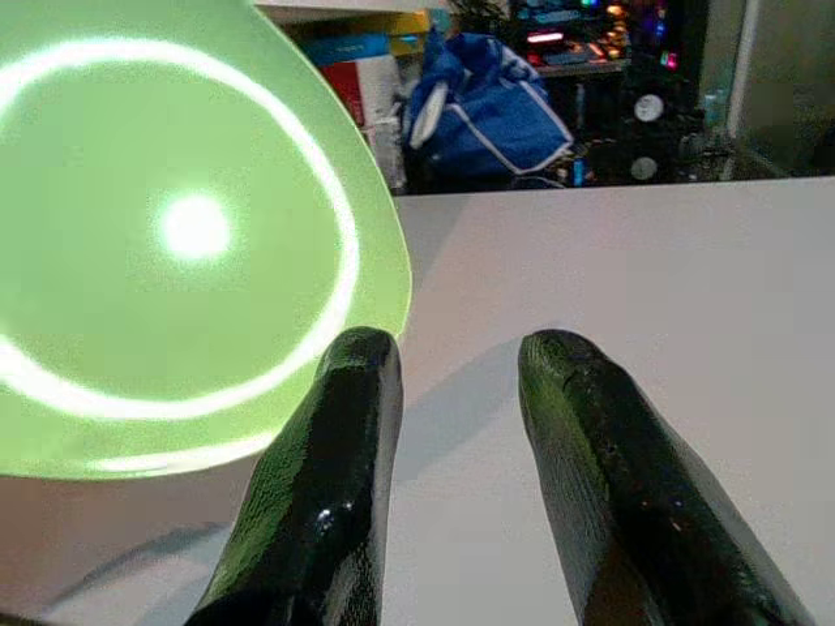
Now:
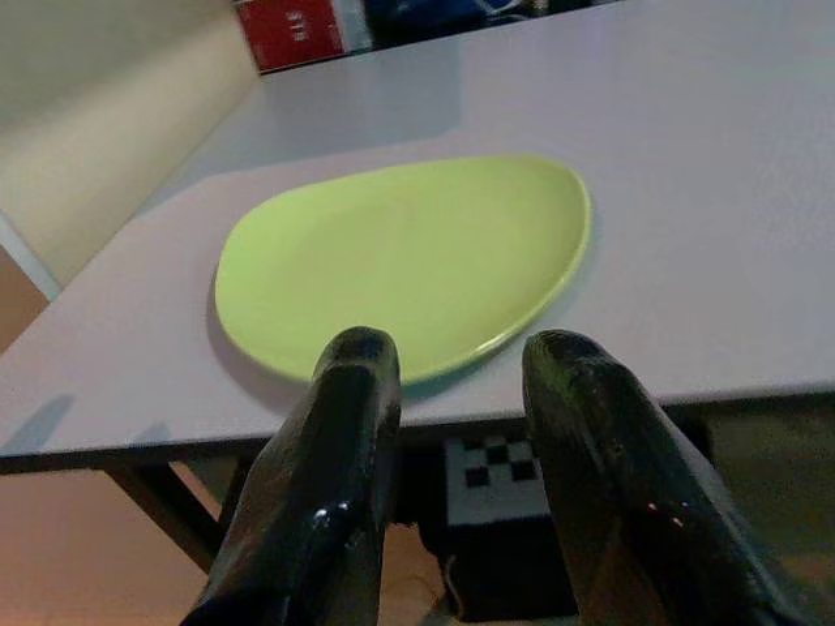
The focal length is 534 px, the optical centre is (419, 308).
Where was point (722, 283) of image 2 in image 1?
[546, 555]
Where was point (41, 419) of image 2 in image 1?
out of view
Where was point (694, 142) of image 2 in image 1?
hidden
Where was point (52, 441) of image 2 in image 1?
out of view
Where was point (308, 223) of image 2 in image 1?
hidden
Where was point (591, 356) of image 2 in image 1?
on the gripper
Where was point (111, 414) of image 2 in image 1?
out of view
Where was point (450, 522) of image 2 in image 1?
out of view
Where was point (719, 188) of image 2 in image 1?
hidden
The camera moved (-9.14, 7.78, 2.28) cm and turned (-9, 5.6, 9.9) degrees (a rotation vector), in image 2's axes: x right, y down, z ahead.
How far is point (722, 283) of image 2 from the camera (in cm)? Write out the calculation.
Match in image 1: (546, 555)
Lens distortion: small
With the camera's turn undone = (546, 555) rotated by (9, -5.6, -9.9) degrees = (517, 437)
Shift in x = 517 - 722 = -205 px
Pixels from centre = 517 - 419 = 98 px
Depth = (focal length * move right - pixels from centre * move ahead) / shift = (534 * (-9.14) - 98 * 2.28) / (-205) = (-4880.76 - 223.44) / (-205) = -5104.2 / (-205) = 24.9 cm
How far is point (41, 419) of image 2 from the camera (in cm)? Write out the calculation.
Match in image 1: out of view, so can't triangulate
Depth ~ 28.7 cm
